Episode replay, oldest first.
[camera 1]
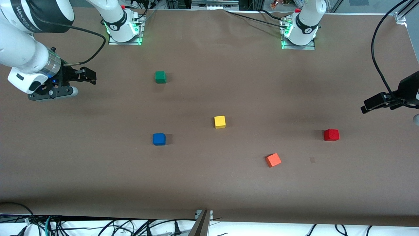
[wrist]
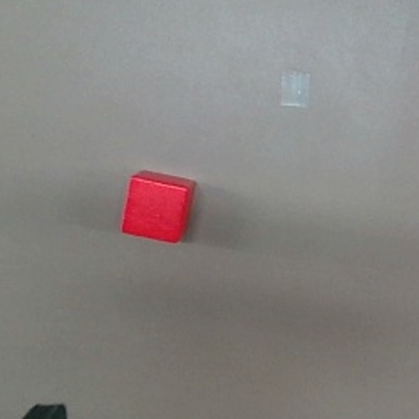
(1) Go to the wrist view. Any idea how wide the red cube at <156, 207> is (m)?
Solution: 0.057 metres
